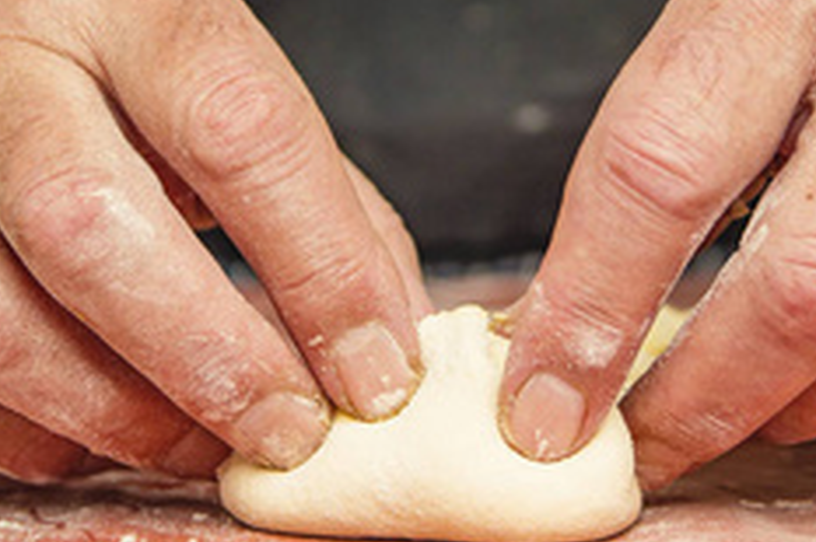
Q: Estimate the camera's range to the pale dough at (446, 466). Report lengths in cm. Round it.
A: That's 46cm.
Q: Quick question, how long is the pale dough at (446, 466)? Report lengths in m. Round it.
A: Estimated 0.07m.
